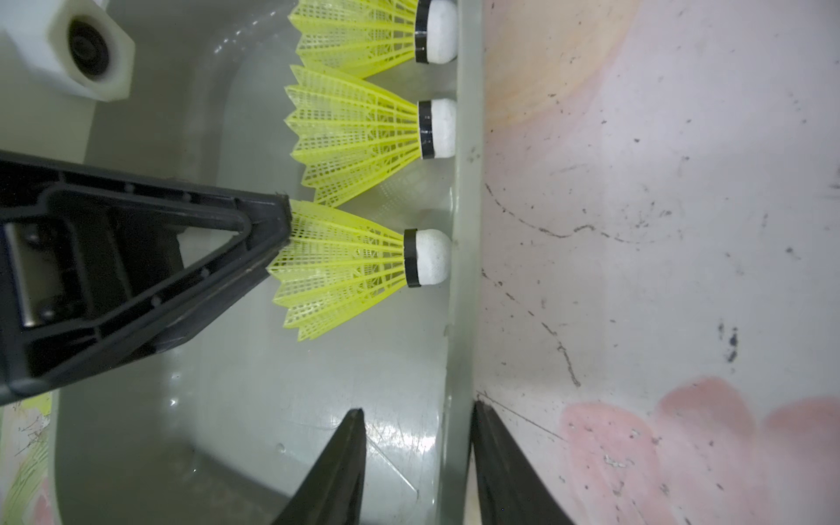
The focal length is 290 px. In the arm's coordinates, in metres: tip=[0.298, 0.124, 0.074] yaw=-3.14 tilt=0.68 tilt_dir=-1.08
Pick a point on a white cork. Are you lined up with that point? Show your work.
White cork: at (433, 241)
Spot straight below the gripper: (460, 378)
Error right in the image ≈ -0.005 m
Error up in the image ≈ 0.061 m
Image right, in the arm's axes = (cos(yaw), sin(yaw)) = (cos(-3.14), sin(-3.14)) = (-1.000, -0.002)
Image up, in the arm's axes = (-sin(yaw), cos(yaw)) = (0.002, -1.000)
Move = error right * image right + error up * image up = -0.005 * (-1.000, -0.002) + 0.061 * (0.002, -1.000) = (0.005, -0.061) m
New position = tip + move = (0.298, 0.124) + (0.005, -0.061) = (0.303, 0.063) m
Length of the move = sqrt(0.005^2 + (-0.061)^2) = 0.061 m
Lined up (within 0.02 m)? 0.061 >= 0.02, so no
